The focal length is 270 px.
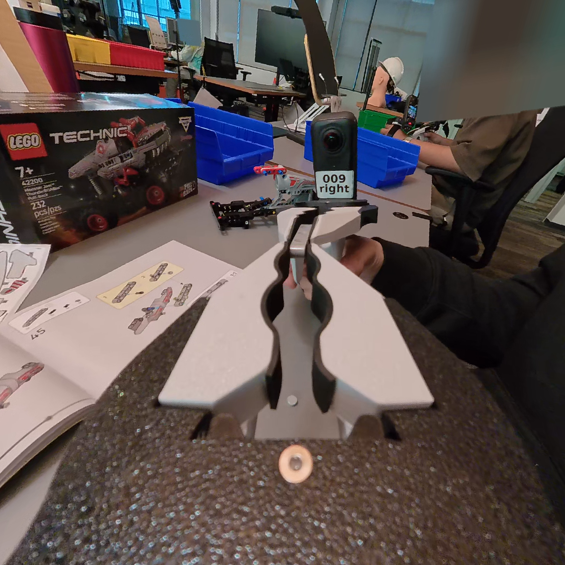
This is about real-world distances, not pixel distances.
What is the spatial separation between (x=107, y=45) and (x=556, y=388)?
233.1 cm

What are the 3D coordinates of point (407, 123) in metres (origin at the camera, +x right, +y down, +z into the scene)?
(0.511, -0.647, 1.065)

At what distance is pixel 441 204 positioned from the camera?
1.122 metres

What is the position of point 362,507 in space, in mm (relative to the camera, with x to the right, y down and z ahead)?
(13, 36, 45)

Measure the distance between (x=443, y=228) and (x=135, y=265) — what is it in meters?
1.218

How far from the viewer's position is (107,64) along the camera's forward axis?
1639 mm

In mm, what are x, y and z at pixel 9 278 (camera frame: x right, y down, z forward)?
(-271, -5, 291)

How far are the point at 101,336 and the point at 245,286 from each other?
20.7 cm

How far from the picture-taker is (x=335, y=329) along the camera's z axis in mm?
84

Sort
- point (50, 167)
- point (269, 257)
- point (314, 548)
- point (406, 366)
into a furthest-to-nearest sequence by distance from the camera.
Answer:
point (50, 167) > point (269, 257) > point (406, 366) > point (314, 548)

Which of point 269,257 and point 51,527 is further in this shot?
point 269,257

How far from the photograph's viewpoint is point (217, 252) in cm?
37.9

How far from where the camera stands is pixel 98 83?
170.0 cm

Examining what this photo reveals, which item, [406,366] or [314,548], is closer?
[314,548]

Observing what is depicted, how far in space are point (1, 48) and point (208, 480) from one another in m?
0.542

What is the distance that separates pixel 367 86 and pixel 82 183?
2.450m

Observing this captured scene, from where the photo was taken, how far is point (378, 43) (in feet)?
6.213

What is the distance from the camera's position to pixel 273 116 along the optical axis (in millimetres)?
3895

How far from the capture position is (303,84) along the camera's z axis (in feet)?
13.166

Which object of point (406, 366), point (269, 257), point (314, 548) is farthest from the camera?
point (269, 257)

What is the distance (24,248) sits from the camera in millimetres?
310

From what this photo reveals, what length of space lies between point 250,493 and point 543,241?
3.844 meters
